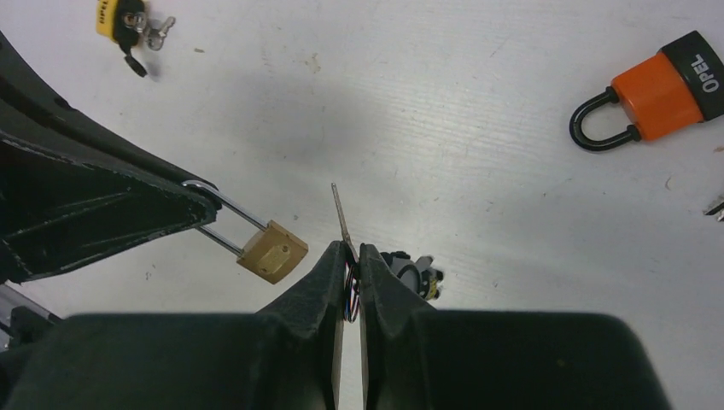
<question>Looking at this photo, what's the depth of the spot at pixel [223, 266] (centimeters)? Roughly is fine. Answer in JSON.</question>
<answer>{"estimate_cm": 35}</answer>
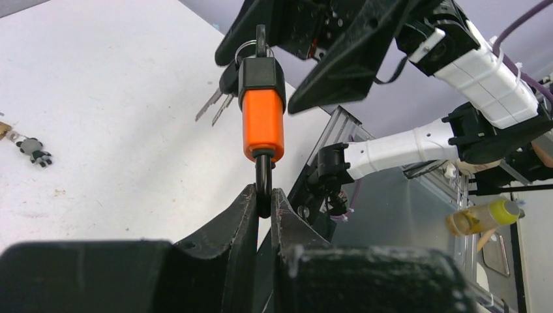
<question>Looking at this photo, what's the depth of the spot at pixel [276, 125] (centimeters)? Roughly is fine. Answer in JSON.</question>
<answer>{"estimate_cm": 13}</answer>
